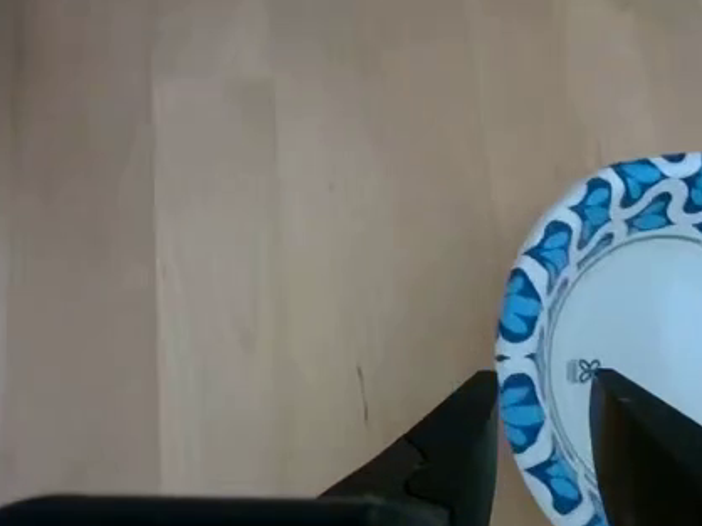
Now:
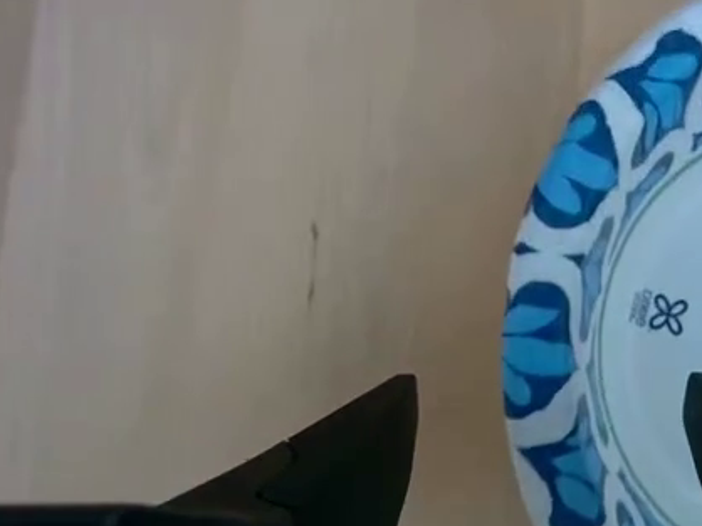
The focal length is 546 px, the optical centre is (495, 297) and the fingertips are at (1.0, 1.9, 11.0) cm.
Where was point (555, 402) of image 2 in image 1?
[539, 439]
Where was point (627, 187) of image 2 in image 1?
[547, 307]
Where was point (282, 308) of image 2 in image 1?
[350, 428]
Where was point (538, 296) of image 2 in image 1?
[516, 382]
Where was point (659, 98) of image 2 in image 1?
[552, 258]
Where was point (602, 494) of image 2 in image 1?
[577, 485]
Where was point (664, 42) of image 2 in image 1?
[548, 229]
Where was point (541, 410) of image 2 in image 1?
[533, 445]
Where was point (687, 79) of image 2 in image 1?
[565, 244]
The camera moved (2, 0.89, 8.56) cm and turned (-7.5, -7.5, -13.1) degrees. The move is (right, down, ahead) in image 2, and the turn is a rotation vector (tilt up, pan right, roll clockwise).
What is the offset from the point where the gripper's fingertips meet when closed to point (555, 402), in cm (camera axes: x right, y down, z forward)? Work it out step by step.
In image 1: (539, 439)
Lens distortion: small
Corrected for the turn = (539, 439) rotated by (7.5, 7.5, 13.1) degrees = (584, 381)
Disparity in x = 584 - 555 = 29 px
Pixels from centre = 584 - 495 = 89 px
Depth = (focal length * move right - pixels from centre * move ahead) / disparity = (546 * 2 - 89 * 8.56) / 29 = (1092 - 761.84) / 29 = 330.16 / 29 = 11.4 cm
Right of the camera = (x - centre x) * depth / focal length = (555 - 495) * 11.4 / 546 = 1.3 cm
Down from the camera = (y - centre y) * depth / focal length = (402 - 297) * 11.4 / 546 = 2.2 cm
Offset = (right, down, depth) - fingertips = (1.3, 2.2, 11.4) - (1.0, 1.9, 11.0) = (0.3, 0.3, 0.4) cm
Would the fingertips close on that exact spot? yes
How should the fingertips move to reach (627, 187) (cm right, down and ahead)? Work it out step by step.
In image 1: (547, 307)
Lens distortion: small
Corrected for the turn = (547, 307) rotated by (7.5, 7.5, 13.1) degrees = (625, 255)
Disparity in y = 255 - 187 = 68 px
Pixels from centre = 255 - 297 = -42 px
Depth = (focal length * move down - pixels from centre * move ahead) / disparity = (546 * 0.89 - (-42) * 8.56) / 68 = (485.94 - (-359.52)) / 68 = 845.46 / 68 = 12.4 cm
Right of the camera = (x - centre x) * depth / focal length = (627 - 495) * 12.4 / 546 = 3.0 cm
Down from the camera = (y - centre y) * depth / focal length = (187 - 297) * 12.4 / 546 = -2.5 cm
Offset = (right, down, depth) - fingertips = (3.0, -2.5, 12.4) - (1.0, 1.9, 11.0) = (2.0, -4.4, 1.4) cm
Would the fingertips close on that exact spot? no
